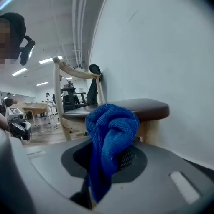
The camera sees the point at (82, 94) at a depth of one hundred forty centimetres.
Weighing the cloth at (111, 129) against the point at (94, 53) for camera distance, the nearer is the cloth at (111, 129).
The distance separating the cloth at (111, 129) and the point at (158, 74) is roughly forty centimetres.
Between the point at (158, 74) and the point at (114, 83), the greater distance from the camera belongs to the point at (114, 83).
